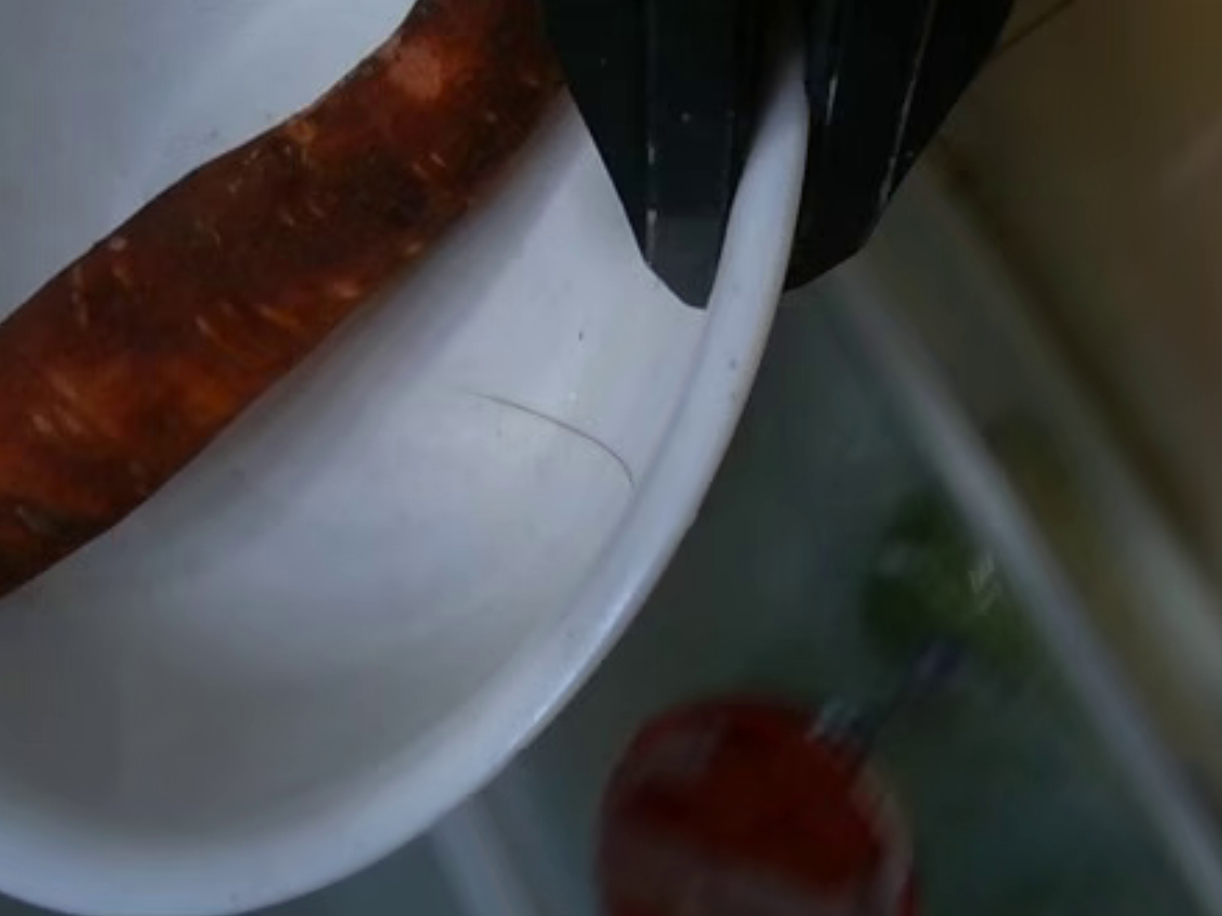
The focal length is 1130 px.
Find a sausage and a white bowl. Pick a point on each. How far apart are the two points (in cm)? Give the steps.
Sausage: pixel (93, 393), depth: about 12.6 cm
White bowl: pixel (229, 705), depth: about 13.3 cm
Offset in the image plane: about 3.9 cm
Depth offset = 13.3 - 12.6 = 0.7 cm
Straight-line distance = sqrt(offset in the image plane^2 + depth offset^2) = sqrt(3.9^2 + 0.7^2) = 4.0 cm
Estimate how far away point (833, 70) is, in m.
0.073
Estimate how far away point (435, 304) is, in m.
0.139
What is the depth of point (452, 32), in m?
0.117
